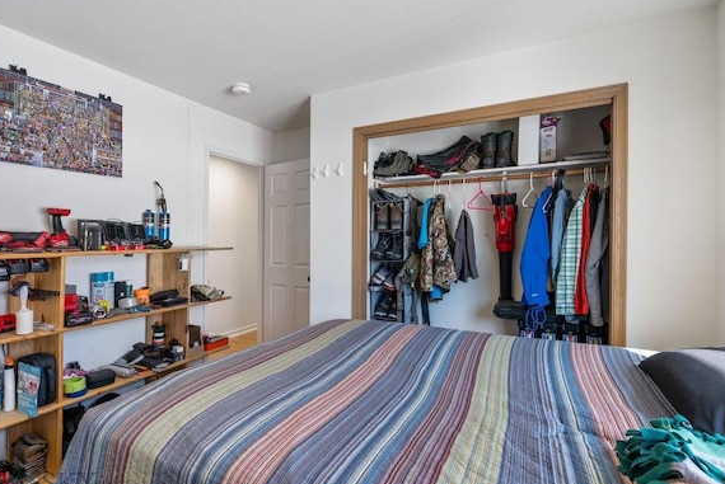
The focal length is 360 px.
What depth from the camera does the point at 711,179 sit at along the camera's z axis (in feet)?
6.34

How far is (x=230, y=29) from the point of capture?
205 centimetres

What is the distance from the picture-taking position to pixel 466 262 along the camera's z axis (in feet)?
9.17

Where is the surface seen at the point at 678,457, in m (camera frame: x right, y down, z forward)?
(0.62, 0.42, 0.73)

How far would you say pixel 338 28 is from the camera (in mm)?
2069

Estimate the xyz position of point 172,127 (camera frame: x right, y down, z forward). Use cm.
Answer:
(-157, -94, 293)

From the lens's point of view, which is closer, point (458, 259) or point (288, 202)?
point (458, 259)

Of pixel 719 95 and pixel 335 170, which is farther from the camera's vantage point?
pixel 335 170

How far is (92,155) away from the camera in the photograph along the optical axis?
2357 millimetres

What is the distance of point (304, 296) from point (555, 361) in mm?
2554

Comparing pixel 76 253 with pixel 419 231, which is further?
pixel 419 231

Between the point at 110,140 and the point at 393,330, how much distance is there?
2.33m

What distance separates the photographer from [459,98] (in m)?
2.51

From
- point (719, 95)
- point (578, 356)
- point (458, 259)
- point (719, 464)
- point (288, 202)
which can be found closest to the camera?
point (719, 464)

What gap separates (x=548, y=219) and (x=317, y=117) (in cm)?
194

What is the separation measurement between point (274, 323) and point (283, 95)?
7.46 feet

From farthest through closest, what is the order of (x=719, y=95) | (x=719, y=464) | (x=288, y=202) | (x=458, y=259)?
(x=288, y=202) > (x=458, y=259) > (x=719, y=95) > (x=719, y=464)

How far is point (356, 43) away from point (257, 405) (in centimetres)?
210

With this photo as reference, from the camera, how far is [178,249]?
2636mm

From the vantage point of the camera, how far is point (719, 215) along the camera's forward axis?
1.89 metres

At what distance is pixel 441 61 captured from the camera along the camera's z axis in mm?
2497

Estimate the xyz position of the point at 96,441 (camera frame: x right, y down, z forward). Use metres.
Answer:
(-0.76, 0.57, 0.99)

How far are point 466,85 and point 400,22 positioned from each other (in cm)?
70
